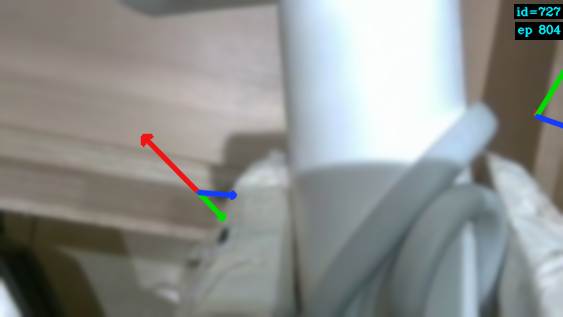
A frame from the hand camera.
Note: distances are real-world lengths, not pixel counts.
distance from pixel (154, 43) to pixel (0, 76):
12 cm
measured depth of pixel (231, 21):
46 cm
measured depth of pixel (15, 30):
45 cm
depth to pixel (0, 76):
45 cm
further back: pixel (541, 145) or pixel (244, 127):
pixel (244, 127)
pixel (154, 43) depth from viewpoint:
46 cm
